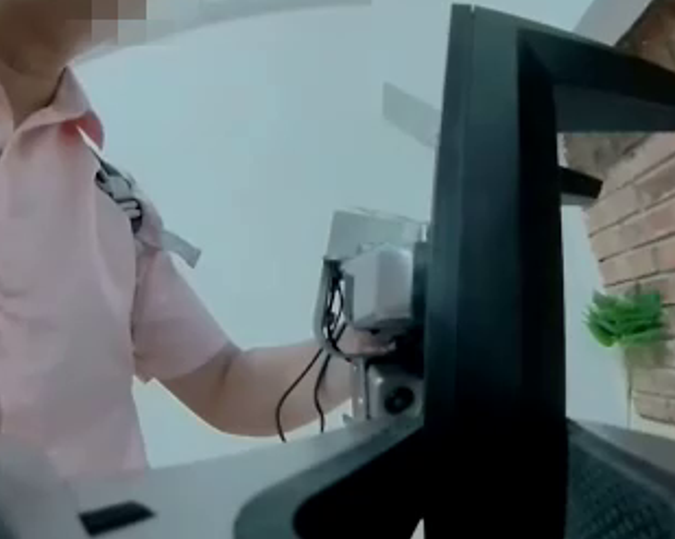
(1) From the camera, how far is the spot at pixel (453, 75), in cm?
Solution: 10 centimetres
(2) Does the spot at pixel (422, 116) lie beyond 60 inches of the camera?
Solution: No
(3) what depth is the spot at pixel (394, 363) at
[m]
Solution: 0.18 metres
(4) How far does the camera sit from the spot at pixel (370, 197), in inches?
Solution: 31 inches
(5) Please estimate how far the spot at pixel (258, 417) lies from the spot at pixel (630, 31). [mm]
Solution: 746 millimetres
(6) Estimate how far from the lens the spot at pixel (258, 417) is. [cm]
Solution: 34 centimetres
